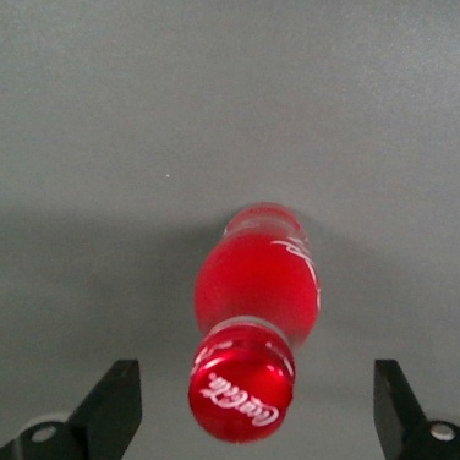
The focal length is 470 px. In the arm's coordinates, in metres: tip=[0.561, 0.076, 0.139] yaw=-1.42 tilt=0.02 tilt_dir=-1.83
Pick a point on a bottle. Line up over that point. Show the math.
Bottle: at (257, 291)
Going straight down, the gripper lands at: (251, 374)
Gap right in the image ≈ 0.003 m
Gap up in the image ≈ 0.026 m
Image right, in the arm's axes = (cos(yaw), sin(yaw)) = (cos(-1.42), sin(-1.42)) = (0.150, -0.989)
Image up, in the arm's axes = (-sin(yaw), cos(yaw)) = (0.989, 0.150)
Move = gap right × image right + gap up × image up = 0.003 × (0.150, -0.989) + 0.026 × (0.989, 0.150) = (0.026, 0.001) m
Goal = tip + move = (0.561, 0.076) + (0.026, 0.001) = (0.587, 0.077) m
Distance to move = √(0.026² + 0.001²) = 0.026 m
Lined up before the move (within 0.02 m)? 0.026 ≥ 0.02, so no
